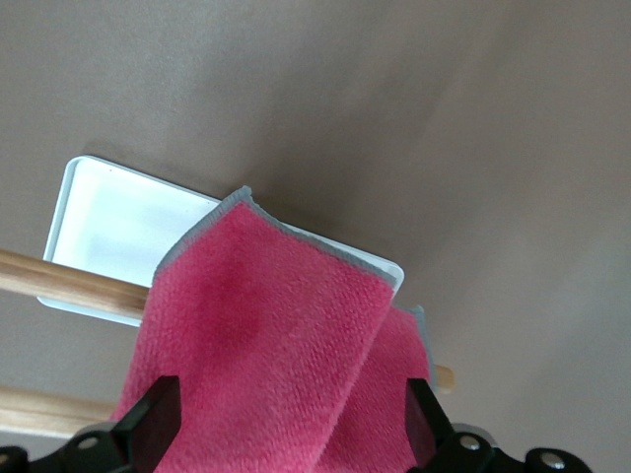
Where is the cloth @ (292,354) vertically relative to where my hand is pointing, in the wrist camera image (inches)? -> 0.8 inches up.
Tell me how far into the scene the cloth @ (292,354) sits, measured from the camera. Report lengths in inches. -> ~5.8 inches.
